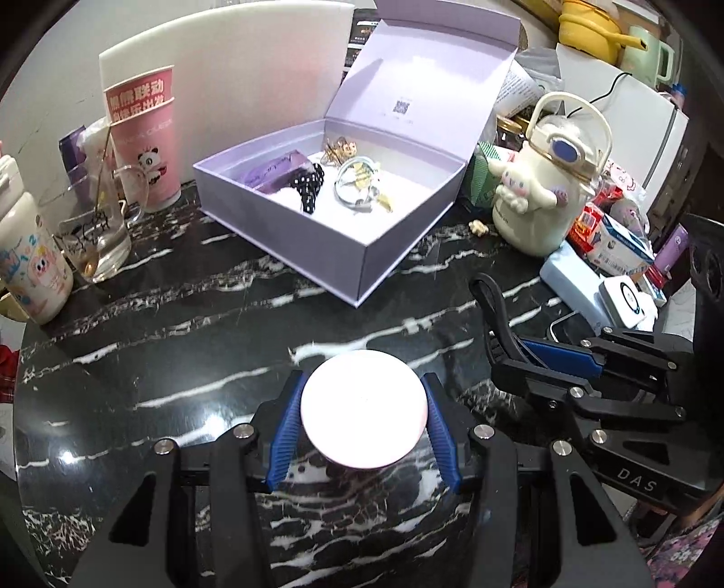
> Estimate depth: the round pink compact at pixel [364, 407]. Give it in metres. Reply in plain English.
I'd say 0.100 metres.
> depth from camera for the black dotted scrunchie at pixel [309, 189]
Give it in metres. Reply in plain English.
That's 0.267 metres.
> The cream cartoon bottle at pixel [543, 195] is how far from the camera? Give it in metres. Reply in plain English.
Looks like 0.200 metres.
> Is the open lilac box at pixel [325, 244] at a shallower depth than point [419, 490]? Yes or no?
No
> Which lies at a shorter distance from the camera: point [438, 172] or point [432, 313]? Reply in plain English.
Point [432, 313] is closest.
